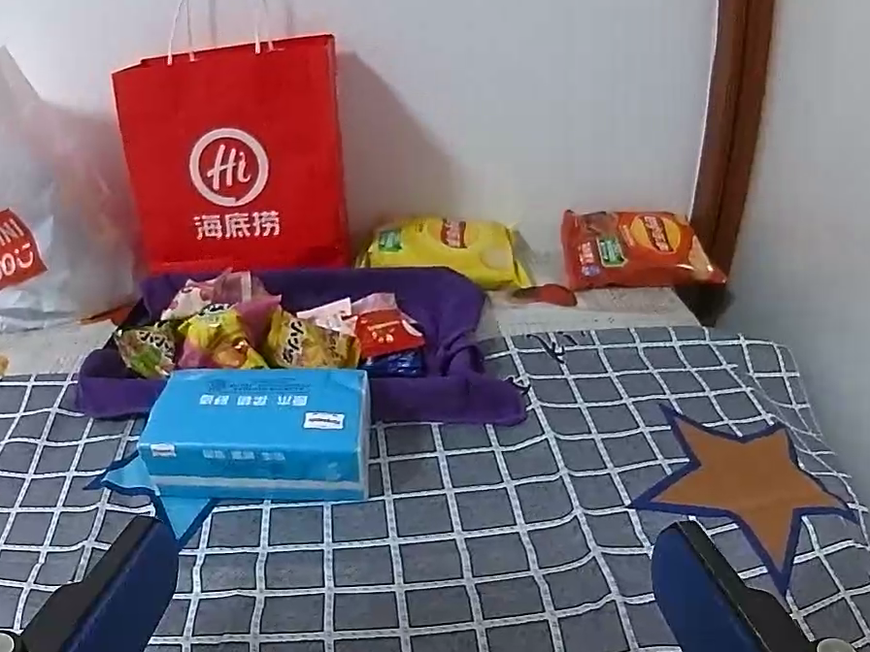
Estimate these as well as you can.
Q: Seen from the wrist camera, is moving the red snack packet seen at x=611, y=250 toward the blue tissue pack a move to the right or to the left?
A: left
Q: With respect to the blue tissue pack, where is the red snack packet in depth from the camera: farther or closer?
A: farther
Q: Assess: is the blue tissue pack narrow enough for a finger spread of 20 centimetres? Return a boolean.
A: True
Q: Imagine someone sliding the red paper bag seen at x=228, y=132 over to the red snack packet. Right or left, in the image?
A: right
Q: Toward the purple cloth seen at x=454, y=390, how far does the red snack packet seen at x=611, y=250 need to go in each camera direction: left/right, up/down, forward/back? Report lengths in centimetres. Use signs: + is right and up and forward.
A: [-19.7, -14.9, -20.5]
